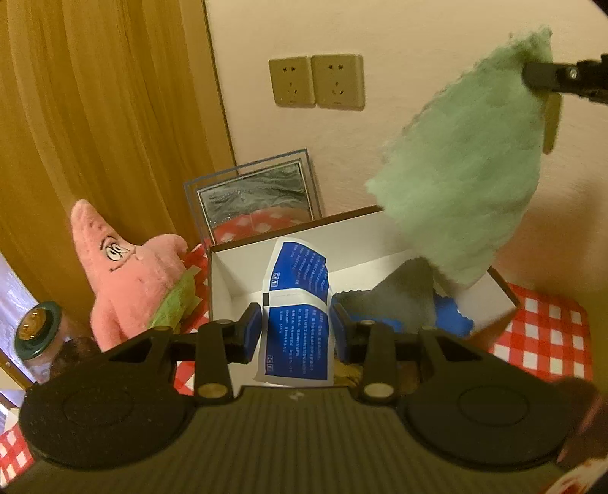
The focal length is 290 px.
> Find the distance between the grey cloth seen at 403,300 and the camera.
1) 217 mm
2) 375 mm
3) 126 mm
2) 375 mm
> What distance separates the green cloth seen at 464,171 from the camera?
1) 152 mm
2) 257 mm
1) 152 mm
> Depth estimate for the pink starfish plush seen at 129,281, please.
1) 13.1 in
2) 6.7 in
1) 13.1 in
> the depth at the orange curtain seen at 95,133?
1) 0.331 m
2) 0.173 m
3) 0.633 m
1) 0.331 m
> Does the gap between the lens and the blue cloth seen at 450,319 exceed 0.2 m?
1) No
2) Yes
2) Yes
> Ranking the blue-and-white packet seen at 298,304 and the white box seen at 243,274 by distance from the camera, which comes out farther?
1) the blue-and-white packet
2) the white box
2) the white box
